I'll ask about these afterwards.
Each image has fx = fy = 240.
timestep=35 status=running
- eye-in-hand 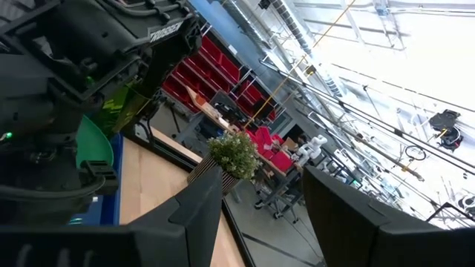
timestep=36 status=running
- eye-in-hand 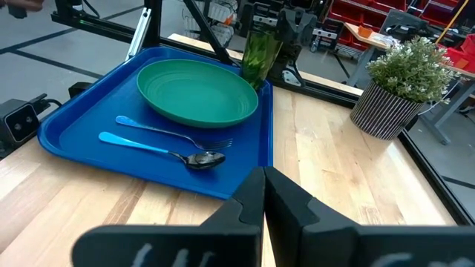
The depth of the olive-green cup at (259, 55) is 0.53 metres.
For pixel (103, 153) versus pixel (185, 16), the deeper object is pixel (185, 16).
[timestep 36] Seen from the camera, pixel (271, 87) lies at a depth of 0.61 metres.
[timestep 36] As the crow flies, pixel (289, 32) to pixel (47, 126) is 0.41 metres.
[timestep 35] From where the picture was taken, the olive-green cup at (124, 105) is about 0.53 metres away.
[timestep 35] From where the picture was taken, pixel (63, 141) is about 0.22 metres away.
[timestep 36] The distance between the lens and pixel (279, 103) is 0.61 metres.
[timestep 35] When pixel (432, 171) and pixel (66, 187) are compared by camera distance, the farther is pixel (432, 171).
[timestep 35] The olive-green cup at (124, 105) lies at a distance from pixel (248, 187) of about 3.98 metres.
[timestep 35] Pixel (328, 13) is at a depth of 4.13 metres.
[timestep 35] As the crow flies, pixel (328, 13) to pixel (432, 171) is 3.48 metres.
